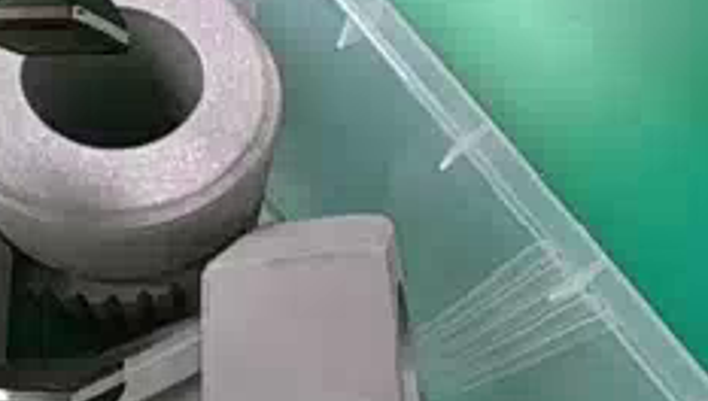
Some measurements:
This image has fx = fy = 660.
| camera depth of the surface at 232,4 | 8.5 in |
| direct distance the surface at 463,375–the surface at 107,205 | 5.4 in |
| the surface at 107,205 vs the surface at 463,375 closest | The surface at 107,205 |
